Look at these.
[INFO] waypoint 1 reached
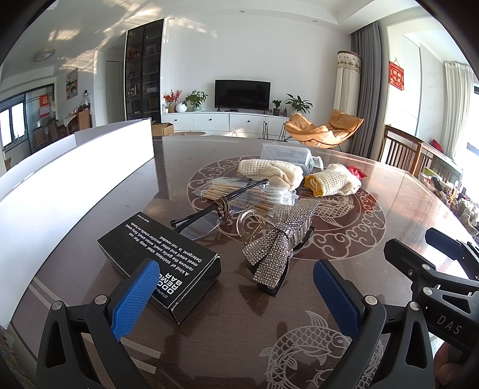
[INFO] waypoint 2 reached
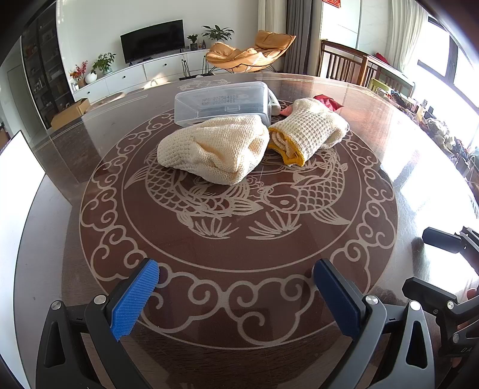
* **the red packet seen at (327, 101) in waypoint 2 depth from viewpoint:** 22.6 cm.
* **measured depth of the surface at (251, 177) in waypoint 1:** 29.2 cm.
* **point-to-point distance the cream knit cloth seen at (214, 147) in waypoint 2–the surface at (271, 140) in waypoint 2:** 7.9 cm.
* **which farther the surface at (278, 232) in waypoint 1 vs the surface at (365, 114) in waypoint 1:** The surface at (365, 114) in waypoint 1.
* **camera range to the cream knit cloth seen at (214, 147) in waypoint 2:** 12.1 cm.
